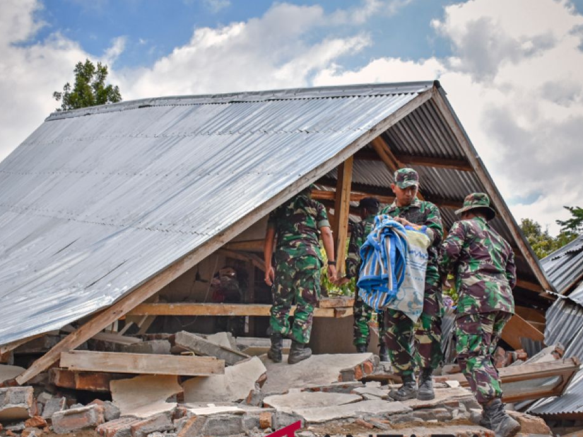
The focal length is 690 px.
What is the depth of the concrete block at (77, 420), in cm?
498.4
